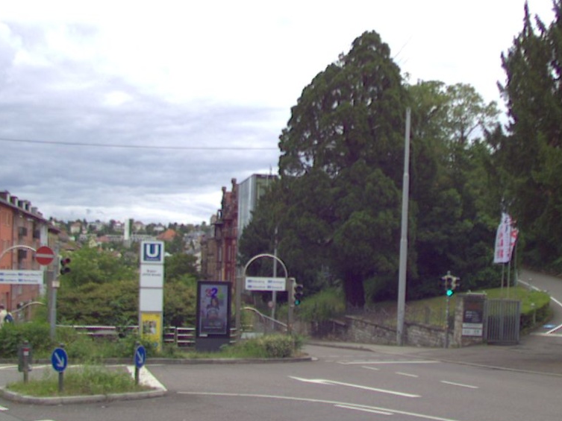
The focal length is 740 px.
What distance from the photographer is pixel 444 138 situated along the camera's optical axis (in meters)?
55.6

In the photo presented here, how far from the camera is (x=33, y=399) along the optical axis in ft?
39.3

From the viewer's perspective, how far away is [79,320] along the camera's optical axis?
28.2m

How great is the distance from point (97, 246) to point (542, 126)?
18.8 m

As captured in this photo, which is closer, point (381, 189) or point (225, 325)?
point (225, 325)

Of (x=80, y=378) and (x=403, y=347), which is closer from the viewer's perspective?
(x=80, y=378)

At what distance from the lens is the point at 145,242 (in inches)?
938

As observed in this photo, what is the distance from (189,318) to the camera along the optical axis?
28.8 meters

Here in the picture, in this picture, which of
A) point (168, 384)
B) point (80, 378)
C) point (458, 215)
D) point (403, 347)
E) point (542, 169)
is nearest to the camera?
point (80, 378)

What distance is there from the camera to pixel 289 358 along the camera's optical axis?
24345 mm

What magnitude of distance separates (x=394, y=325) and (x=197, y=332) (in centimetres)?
2193

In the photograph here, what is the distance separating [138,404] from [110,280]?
65.6 feet

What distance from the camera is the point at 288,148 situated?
52.8m

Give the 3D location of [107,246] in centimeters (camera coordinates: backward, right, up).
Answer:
(-3285, -766, -158)

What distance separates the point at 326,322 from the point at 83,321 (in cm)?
2936

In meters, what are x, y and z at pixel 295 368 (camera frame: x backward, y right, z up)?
(-20.97, 0.43, -4.40)

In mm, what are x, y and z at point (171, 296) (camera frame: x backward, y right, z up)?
(-28885, -4284, -3262)

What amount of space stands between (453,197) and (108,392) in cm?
4227

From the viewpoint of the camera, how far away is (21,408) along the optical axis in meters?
11.2

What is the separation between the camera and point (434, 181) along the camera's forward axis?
172 feet

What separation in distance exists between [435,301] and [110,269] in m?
27.0

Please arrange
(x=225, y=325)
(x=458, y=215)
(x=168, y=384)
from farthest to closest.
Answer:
(x=458, y=215) → (x=225, y=325) → (x=168, y=384)

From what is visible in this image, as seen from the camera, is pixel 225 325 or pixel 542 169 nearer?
pixel 542 169
